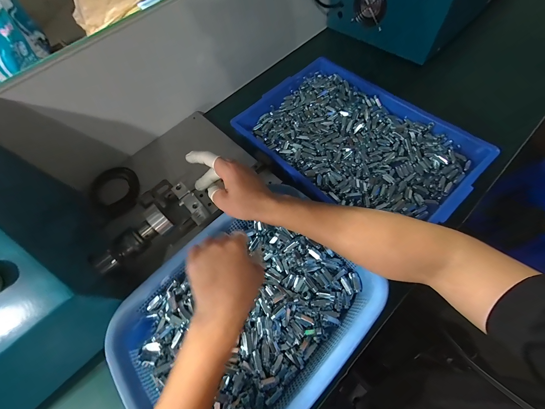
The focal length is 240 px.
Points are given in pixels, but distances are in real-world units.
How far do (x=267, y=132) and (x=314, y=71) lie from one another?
209 mm

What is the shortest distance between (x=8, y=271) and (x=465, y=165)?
2.209 feet

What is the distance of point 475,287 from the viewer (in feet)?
0.775

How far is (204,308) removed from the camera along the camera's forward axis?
0.248 metres

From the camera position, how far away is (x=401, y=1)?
0.531 meters

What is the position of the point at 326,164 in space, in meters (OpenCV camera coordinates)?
(0.106, -0.078, 0.466)

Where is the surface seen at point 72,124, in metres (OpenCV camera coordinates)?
(-0.360, -0.143, 0.428)

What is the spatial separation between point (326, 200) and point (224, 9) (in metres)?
0.438

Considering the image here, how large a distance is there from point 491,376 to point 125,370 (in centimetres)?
40.1

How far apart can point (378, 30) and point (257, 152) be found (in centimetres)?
44.6

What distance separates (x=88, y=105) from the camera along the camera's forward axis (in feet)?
1.435

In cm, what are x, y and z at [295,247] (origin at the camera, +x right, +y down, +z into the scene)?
(3.7, 6.9, 38.3)

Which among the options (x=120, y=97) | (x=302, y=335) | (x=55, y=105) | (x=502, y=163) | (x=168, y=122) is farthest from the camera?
(x=502, y=163)

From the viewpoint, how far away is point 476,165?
0.445m

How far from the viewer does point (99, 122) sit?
462 mm

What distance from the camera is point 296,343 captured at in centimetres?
34.1

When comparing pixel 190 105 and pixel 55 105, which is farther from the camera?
pixel 190 105

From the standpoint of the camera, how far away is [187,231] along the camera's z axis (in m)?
0.427

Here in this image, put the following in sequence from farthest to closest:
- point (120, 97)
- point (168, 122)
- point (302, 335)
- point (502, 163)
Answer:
point (502, 163) > point (168, 122) > point (120, 97) > point (302, 335)

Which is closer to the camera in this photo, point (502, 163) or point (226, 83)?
point (226, 83)

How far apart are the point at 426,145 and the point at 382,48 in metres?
0.328

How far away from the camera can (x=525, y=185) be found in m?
0.712

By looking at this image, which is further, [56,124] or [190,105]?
[190,105]
